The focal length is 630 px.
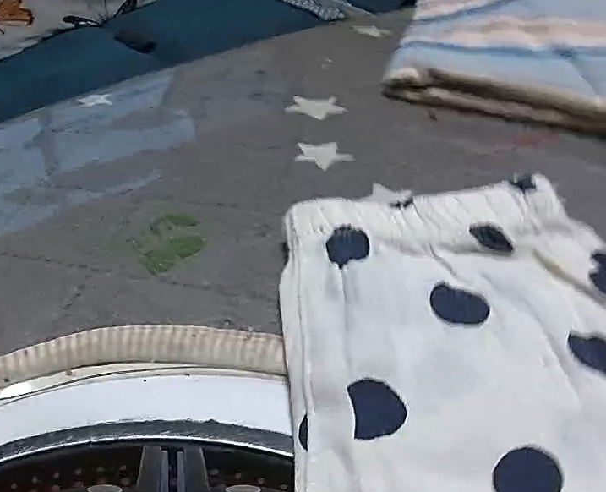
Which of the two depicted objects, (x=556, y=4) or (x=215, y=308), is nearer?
(x=215, y=308)

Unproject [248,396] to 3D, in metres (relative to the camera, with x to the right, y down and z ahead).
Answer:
(-0.016, 0.046, 0.190)

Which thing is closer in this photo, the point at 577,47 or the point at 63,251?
the point at 63,251

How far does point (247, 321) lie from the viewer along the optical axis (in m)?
0.212

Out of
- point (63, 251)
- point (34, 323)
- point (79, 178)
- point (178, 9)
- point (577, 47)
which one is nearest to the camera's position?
point (34, 323)

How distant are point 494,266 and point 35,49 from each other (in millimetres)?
1425

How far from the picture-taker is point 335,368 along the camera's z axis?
18.8 cm

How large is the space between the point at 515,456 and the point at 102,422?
123mm

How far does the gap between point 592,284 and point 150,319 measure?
0.162 meters

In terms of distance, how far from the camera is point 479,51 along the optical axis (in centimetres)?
34.8

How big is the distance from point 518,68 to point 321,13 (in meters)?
1.260

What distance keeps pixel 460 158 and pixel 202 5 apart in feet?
4.788

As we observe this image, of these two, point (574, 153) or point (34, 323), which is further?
point (574, 153)

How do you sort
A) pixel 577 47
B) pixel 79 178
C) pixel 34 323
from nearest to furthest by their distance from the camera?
pixel 34 323, pixel 79 178, pixel 577 47

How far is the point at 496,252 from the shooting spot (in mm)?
229

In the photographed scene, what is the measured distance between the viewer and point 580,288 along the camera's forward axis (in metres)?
0.217

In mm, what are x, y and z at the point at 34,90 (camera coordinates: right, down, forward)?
(-531, -329, 1174)

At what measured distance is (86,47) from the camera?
1356 mm

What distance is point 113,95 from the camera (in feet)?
1.168

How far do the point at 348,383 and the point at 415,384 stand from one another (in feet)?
0.067

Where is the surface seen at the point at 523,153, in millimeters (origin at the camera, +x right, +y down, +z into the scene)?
(113, -48, 306)

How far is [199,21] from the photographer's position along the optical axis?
148.0 cm

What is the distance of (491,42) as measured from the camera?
1.158 ft
